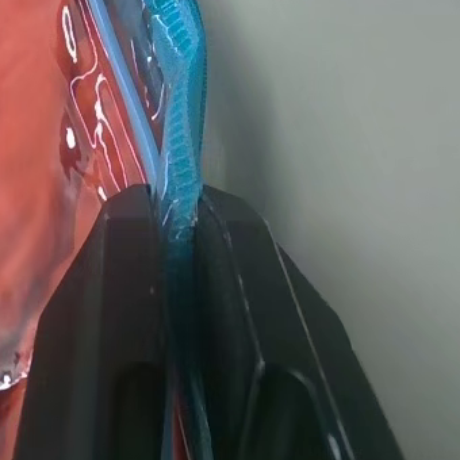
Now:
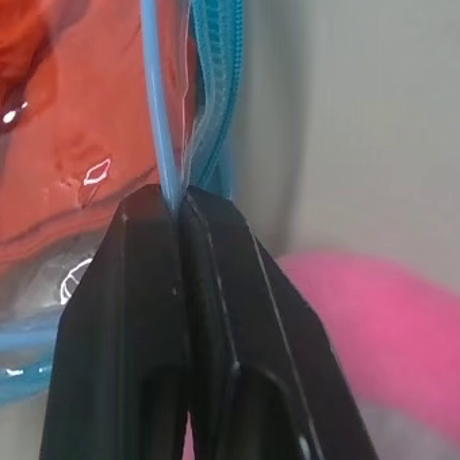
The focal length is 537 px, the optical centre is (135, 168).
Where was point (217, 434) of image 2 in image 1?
on the gripper
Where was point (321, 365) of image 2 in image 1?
on the gripper
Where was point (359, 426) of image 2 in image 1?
on the gripper
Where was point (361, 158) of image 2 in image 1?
out of view
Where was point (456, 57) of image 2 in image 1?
out of view
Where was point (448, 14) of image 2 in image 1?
out of view
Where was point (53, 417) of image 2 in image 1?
on the gripper
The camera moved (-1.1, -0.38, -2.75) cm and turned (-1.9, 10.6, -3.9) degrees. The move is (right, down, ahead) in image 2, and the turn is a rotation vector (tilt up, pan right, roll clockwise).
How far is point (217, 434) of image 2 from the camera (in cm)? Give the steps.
Same point in image 1: it moves with the camera, so can't triangulate
Estimated depth ≈ 6.2 cm
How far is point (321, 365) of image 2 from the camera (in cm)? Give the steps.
Same point in image 1: it moves with the camera, so can't triangulate
Estimated depth ≈ 5.9 cm
